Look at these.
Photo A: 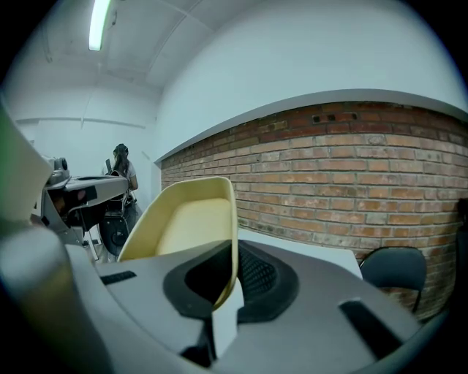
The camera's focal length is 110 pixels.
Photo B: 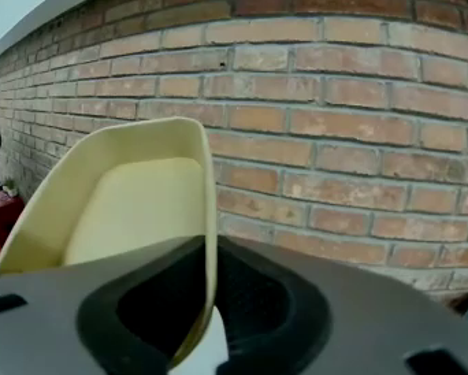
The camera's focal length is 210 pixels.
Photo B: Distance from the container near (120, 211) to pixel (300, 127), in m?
0.314m
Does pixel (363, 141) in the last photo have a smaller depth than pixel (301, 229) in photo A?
yes
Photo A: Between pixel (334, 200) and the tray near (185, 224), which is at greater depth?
pixel (334, 200)
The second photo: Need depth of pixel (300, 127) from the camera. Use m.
0.352m
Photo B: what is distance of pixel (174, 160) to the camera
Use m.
0.180m
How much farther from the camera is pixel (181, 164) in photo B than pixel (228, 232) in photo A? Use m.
0.034m
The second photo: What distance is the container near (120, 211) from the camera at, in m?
0.158m
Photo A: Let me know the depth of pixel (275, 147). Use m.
0.558m
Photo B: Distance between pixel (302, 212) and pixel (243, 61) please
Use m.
0.307m
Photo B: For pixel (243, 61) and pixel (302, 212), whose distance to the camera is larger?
pixel (302, 212)
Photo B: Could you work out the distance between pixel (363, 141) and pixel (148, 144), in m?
0.342m
